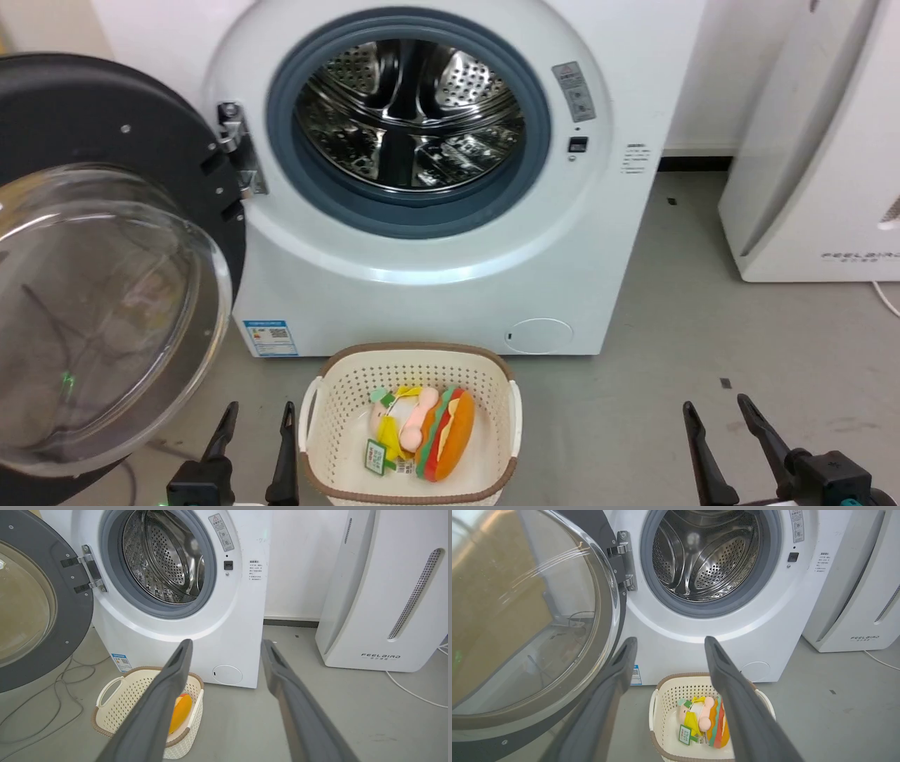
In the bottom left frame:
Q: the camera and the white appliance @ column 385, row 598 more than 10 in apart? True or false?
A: true
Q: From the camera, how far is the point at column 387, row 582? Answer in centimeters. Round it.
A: about 50 cm
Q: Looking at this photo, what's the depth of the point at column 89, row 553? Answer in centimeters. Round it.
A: about 49 cm
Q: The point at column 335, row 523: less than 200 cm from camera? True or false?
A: true
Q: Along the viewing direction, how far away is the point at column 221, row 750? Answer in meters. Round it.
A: about 0.52 m
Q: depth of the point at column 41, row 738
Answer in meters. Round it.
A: about 0.57 m
